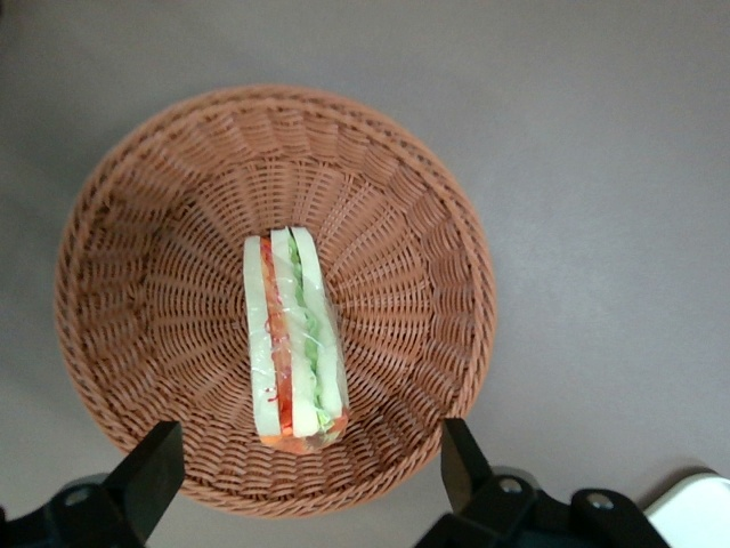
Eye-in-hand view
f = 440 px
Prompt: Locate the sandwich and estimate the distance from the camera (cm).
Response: (293, 339), 25 centimetres

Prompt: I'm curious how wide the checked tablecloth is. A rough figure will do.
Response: There isn't a checked tablecloth in this view.

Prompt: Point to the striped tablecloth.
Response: I'd need a view that shows the striped tablecloth, and this one doesn't.

